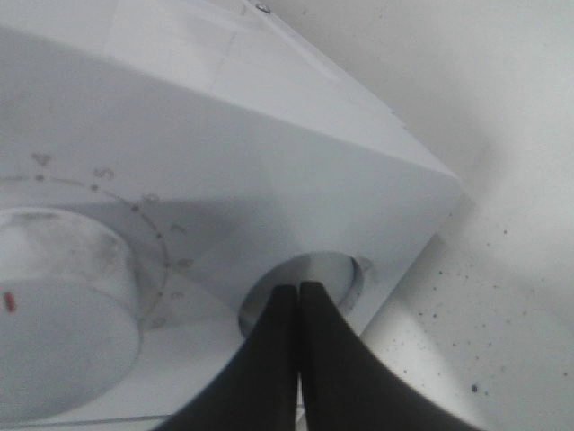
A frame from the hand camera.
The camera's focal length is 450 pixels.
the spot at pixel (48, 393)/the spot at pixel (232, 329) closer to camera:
The spot at pixel (48, 393)
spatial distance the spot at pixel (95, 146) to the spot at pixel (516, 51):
130 millimeters
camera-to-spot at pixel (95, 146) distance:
74 millimeters
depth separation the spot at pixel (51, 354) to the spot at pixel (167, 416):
49 millimeters
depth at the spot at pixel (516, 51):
141 millimeters
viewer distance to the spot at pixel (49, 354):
76 millimeters
